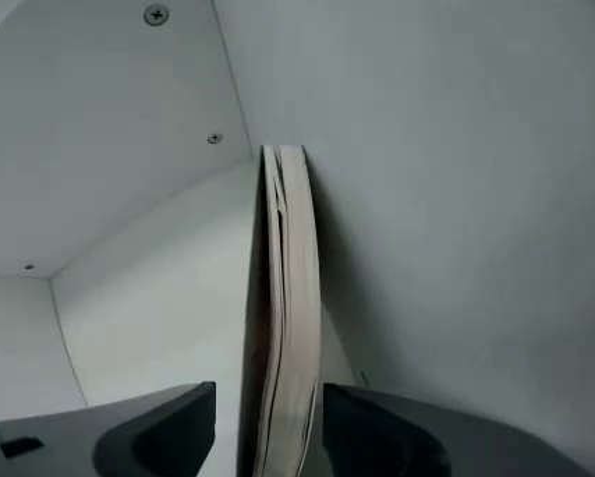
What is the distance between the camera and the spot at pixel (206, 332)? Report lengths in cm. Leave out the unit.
20.4
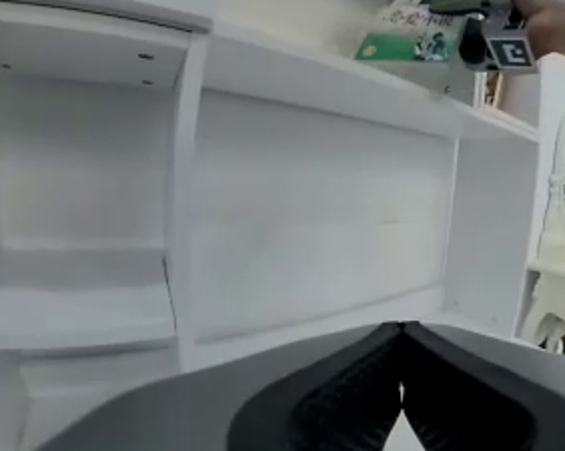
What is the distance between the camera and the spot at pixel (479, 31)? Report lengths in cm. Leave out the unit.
28.0
